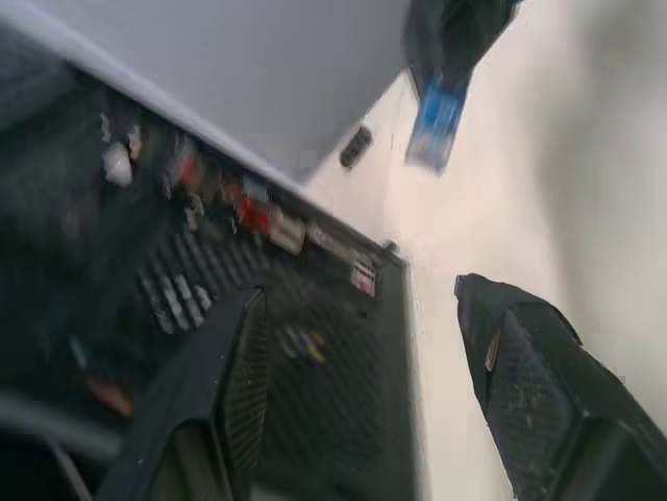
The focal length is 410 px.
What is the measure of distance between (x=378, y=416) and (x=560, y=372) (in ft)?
0.524

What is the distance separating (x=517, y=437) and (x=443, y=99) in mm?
108

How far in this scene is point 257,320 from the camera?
0.274 feet

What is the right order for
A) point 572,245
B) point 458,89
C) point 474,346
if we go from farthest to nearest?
point 572,245 → point 458,89 → point 474,346

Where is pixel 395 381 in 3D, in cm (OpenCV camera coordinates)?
(3.4, 7.3, 22.8)

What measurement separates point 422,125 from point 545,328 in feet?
0.298

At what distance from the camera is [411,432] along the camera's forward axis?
0.689 ft

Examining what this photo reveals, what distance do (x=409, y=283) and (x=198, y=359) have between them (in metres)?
0.244

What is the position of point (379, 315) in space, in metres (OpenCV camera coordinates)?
(0.029, 0.041, 0.260)

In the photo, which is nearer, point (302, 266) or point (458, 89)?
point (458, 89)

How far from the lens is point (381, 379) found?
0.738ft

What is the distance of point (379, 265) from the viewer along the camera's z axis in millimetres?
294

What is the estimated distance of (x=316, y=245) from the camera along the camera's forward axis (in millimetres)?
268

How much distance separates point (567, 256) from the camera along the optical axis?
7.67 inches

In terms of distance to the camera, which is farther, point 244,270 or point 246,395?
point 244,270

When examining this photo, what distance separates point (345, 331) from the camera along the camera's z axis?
0.236m

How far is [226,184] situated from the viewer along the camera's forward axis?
256 millimetres

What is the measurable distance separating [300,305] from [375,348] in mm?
51

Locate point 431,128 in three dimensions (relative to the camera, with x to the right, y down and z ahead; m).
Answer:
(0.033, -0.041, 0.139)

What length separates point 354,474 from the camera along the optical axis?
17.8 centimetres

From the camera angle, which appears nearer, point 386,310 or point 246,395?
point 246,395

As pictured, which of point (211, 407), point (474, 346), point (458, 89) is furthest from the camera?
point (458, 89)
